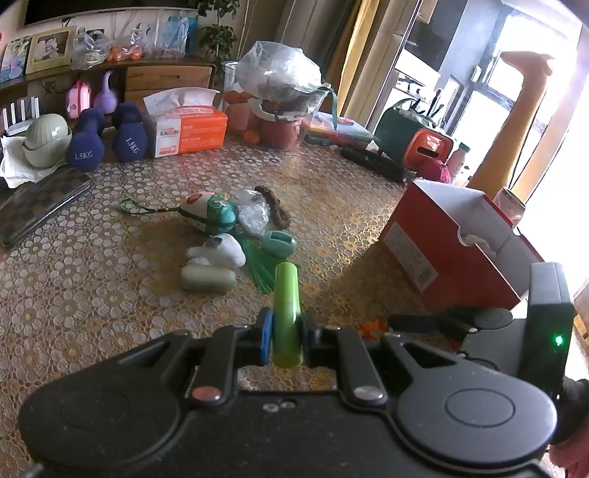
<question>i need the depth for the surface at (201,249)
Report lengths in millimetres. Just the number.</question>
<answer>256</answer>
<question>Guess how far the surface at (145,57) is from the lens. Report lengths in millimetres. Just the number.</question>
<answer>1119</answer>
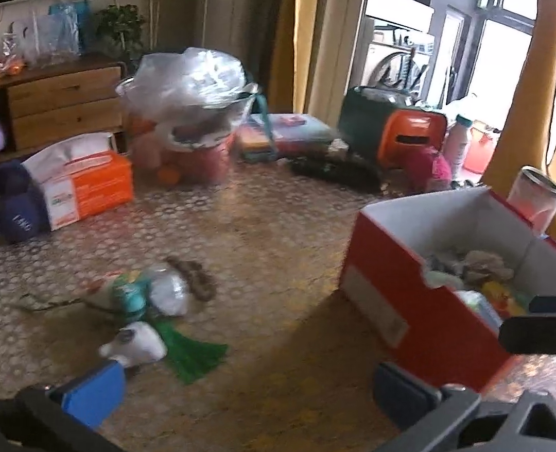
<question>i need the depth for the surface at (324,42)
Report lengths in millimetres. Just the number.</question>
<answer>1628</answer>
<question>Guess how far the surface at (328,399) is from the lens. Report lengths in millimetres. Just the number.</question>
<answer>311</answer>
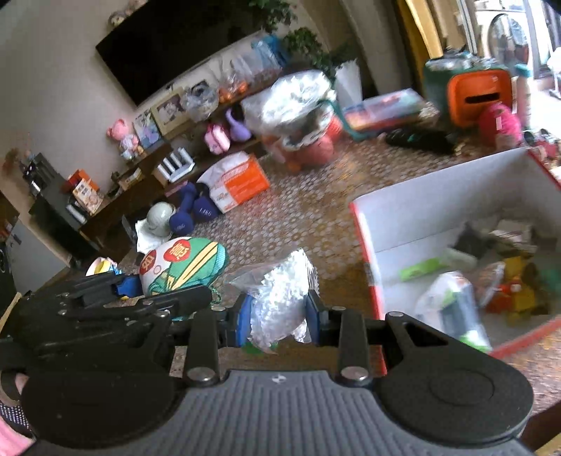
<question>i need the depth for the surface at (267,340)
Report lengths in millimetres. Just the number.</question>
<answer>123</answer>
<question>Guess how far the surface at (340,37) is from the lens. Report lengths in millimetres. Just the number.</question>
<answer>1345</answer>
